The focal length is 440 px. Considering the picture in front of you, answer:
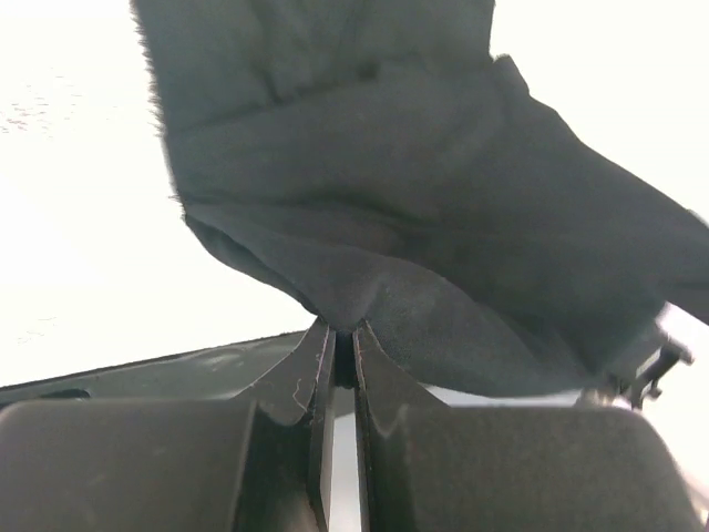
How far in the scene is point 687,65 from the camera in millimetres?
440

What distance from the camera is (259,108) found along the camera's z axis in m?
0.245

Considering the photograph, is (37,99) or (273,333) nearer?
(37,99)

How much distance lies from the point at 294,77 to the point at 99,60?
0.097 m

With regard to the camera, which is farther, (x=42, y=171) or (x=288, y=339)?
(x=288, y=339)

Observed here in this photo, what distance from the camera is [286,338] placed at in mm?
355

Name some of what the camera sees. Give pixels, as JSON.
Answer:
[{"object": "soft black t-shirt", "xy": [421, 222]}]

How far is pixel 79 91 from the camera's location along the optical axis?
0.203 metres

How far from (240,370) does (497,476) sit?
13.19 inches

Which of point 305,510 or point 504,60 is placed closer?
point 305,510

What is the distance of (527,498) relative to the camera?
29 mm

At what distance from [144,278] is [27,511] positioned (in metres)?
0.260

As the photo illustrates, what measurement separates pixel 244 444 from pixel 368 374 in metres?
0.052

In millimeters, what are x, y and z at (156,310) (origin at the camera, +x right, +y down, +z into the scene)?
(-124, 27, 283)

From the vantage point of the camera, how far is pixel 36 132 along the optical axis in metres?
0.203

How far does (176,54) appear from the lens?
0.702 feet

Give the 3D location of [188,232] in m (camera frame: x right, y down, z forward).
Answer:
(-0.096, -0.023, 0.266)

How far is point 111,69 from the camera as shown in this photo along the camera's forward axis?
20.5 centimetres
